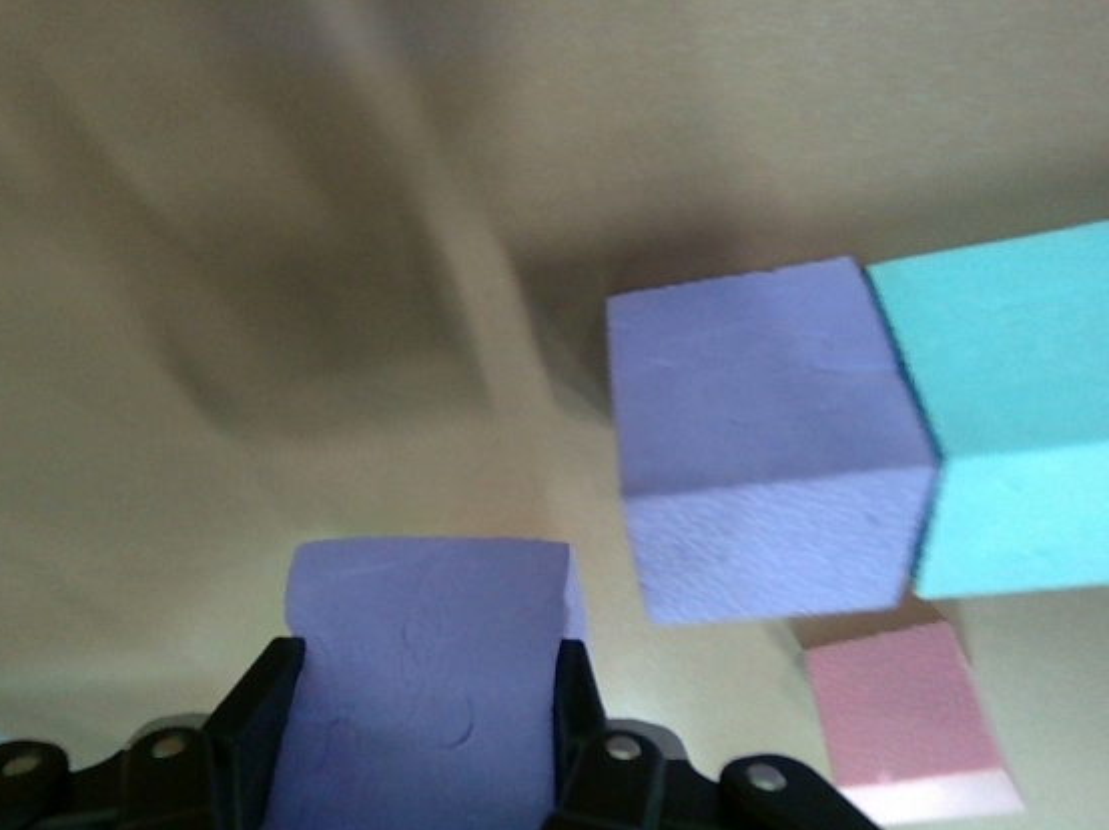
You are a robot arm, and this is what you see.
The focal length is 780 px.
1. the purple-blue block seen at (777,454) broader than 10cm
Nope.
2. Depth estimate for the purple block seen at (416,754), please. I need it in centimetres. Round it.
13cm.
3. What's the depth to the blue block seen at (999,327)? I need it in centimetres. Round it.
16cm.
4. What's the range from the camera to the purple-blue block seen at (777,454)? I need it in centimetres. Round it.
16cm.
